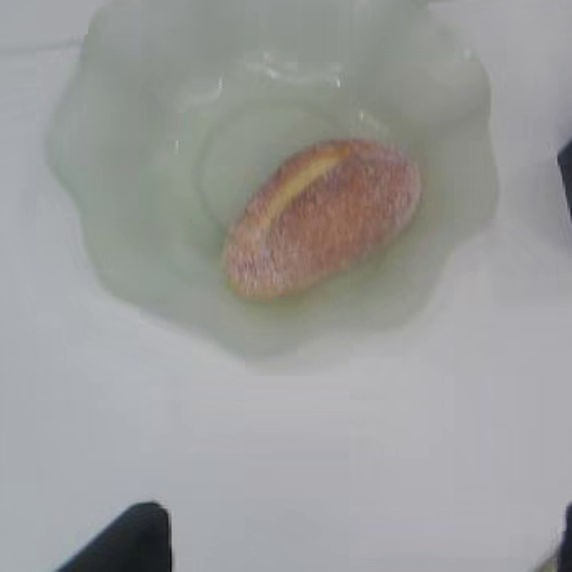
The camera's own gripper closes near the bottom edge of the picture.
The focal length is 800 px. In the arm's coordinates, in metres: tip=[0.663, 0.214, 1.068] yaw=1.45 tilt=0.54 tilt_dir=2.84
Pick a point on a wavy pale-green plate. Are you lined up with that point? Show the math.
Wavy pale-green plate: pixel (139, 138)
Where the gripper would land: (295, 502)
Offset right in the image ≈ -0.085 m
Offset up in the image ≈ 0.186 m
Image right, in the arm's axes = (cos(yaw), sin(yaw)) = (cos(1.45), sin(1.45)) = (0.121, 0.993)
Image up, in the arm's axes = (-sin(yaw), cos(yaw)) = (-0.993, 0.121)
Move = offset right * image right + offset up * image up = -0.085 * (0.121, 0.993) + 0.186 * (-0.993, 0.121) = (-0.195, -0.062) m
Target = tip + move = (0.663, 0.214) + (-0.195, -0.062) = (0.468, 0.152) m
Length of the move = sqrt((-0.195)^2 + (-0.062)^2) = 0.205 m
Lined up (within 0.02 m)? 0.205 >= 0.02, so no
